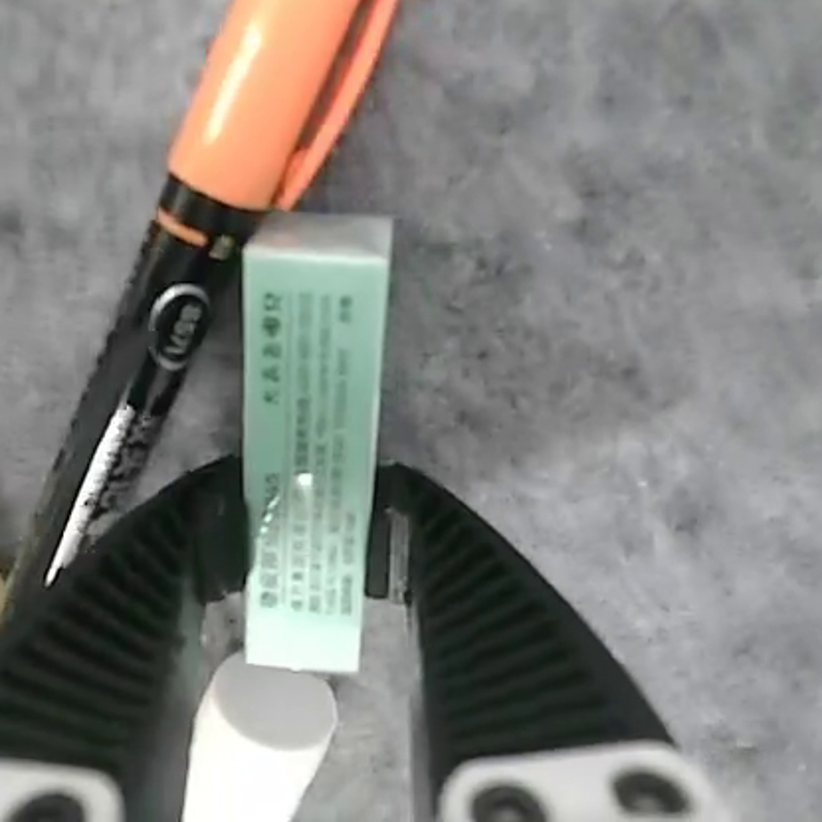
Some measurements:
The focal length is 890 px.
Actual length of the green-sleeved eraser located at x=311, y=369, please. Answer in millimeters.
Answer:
61 mm
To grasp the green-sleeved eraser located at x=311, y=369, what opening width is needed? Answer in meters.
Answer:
0.017 m
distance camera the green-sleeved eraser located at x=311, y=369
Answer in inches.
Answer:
4.3 in
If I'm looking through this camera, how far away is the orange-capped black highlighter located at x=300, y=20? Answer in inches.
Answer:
3.8 in
